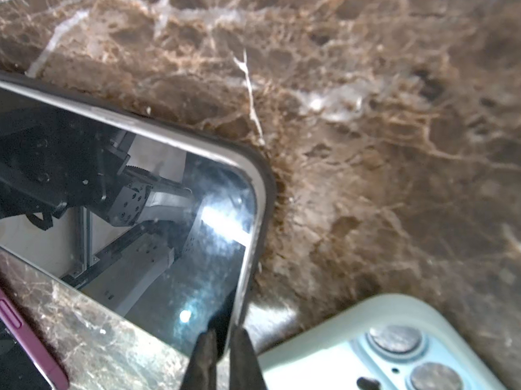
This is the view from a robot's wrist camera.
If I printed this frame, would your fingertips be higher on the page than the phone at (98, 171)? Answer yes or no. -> No.
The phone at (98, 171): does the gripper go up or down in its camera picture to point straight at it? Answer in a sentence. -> Go up to aim at the phone at (98, 171).
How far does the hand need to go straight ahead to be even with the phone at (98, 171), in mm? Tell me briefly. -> 30 mm from the fingertips.
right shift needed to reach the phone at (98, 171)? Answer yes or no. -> no
